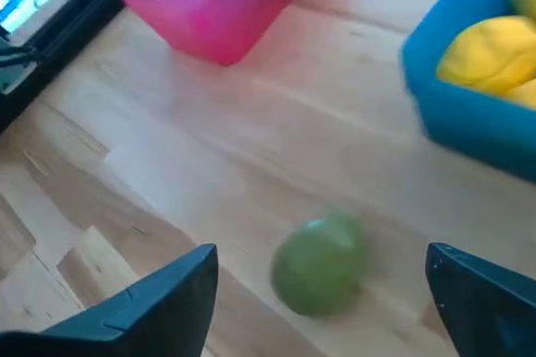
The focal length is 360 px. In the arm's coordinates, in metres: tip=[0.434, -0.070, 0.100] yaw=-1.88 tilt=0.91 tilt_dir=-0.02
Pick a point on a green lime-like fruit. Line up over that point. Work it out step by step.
Green lime-like fruit: at (318, 272)
Going straight down, the gripper lands at: (378, 316)
Error right in the image ~ -0.023 m
Error up in the image ~ 0.016 m
Image right, in the arm's axes = (cos(yaw), sin(yaw)) = (cos(-1.88), sin(-1.88)) = (-0.304, -0.953)
Image up, in the arm's axes = (-sin(yaw), cos(yaw)) = (0.953, -0.304)
Move = error right * image right + error up * image up = -0.023 * (-0.304, -0.953) + 0.016 * (0.953, -0.304) = (0.022, 0.017) m
Target = tip + move = (0.434, -0.070) + (0.022, 0.017) = (0.456, -0.053) m
Length of the move = sqrt(0.022**2 + 0.017**2) = 0.028 m
Lined up to begin with (within 0.02 m)? 0.028 >= 0.02, so no
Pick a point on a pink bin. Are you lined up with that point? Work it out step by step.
Pink bin: at (214, 29)
Going straight down, the gripper lands at: (378, 316)
Error right in the image ~ -0.099 m
Error up in the image ~ 0.218 m
Image right, in the arm's axes = (cos(yaw), sin(yaw)) = (cos(-1.88), sin(-1.88)) = (-0.304, -0.953)
Image up, in the arm's axes = (-sin(yaw), cos(yaw)) = (0.953, -0.304)
Move = error right * image right + error up * image up = -0.099 * (-0.304, -0.953) + 0.218 * (0.953, -0.304) = (0.238, 0.028) m
Target = tip + move = (0.434, -0.070) + (0.238, 0.028) = (0.672, -0.042) m
Length of the move = sqrt(0.238**2 + 0.028**2) = 0.240 m
Lined up (within 0.02 m)? 0.240 >= 0.02, so no
